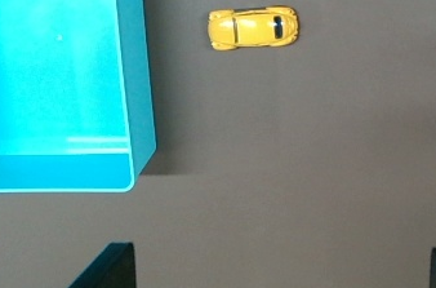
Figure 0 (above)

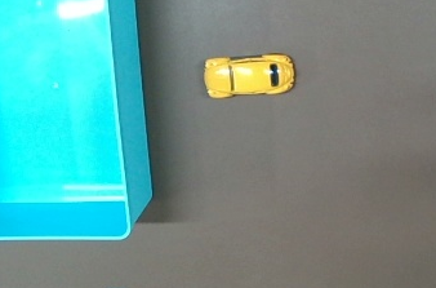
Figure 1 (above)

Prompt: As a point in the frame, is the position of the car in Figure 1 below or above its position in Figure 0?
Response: Below.

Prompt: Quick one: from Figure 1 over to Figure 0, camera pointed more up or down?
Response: Down.

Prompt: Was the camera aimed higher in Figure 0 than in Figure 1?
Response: No.

